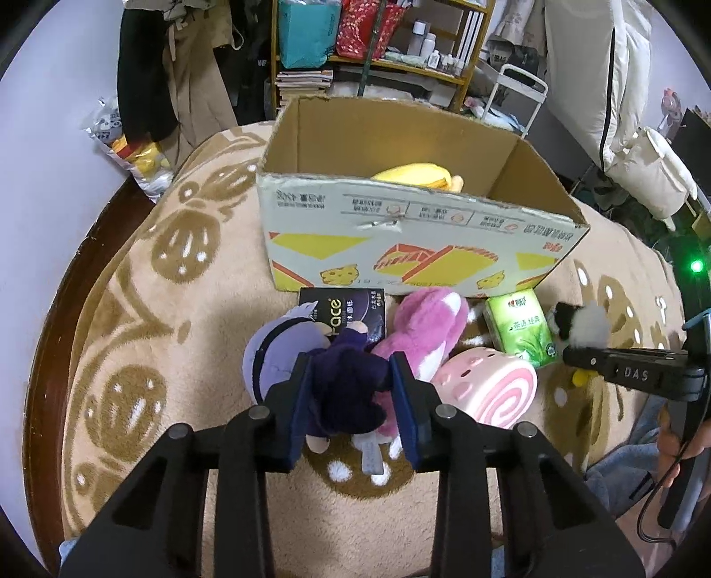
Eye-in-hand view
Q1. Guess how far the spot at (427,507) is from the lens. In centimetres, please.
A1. Approximately 15.6 cm

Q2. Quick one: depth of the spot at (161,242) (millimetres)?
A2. Approximately 249 mm

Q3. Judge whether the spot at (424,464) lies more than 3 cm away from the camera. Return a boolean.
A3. True

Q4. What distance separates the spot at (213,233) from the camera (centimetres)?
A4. Approximately 26.2 cm

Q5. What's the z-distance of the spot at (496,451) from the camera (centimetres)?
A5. Approximately 6.1 cm

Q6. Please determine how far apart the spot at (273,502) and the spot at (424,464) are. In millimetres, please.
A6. Approximately 152 mm

